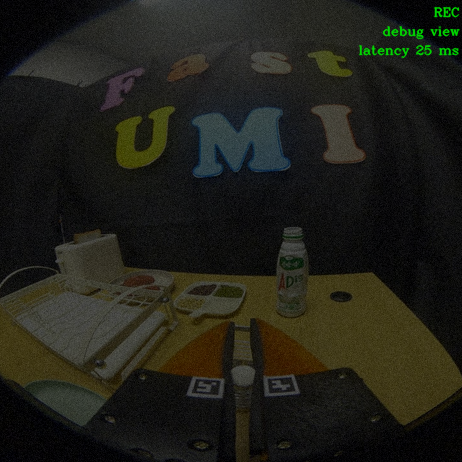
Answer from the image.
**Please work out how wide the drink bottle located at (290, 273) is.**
about 5.9 centimeters

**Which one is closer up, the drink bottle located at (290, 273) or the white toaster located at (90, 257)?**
the drink bottle

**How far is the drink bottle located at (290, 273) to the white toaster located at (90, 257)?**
about 53.5 centimeters

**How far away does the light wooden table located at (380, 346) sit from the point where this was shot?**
about 24.7 centimeters

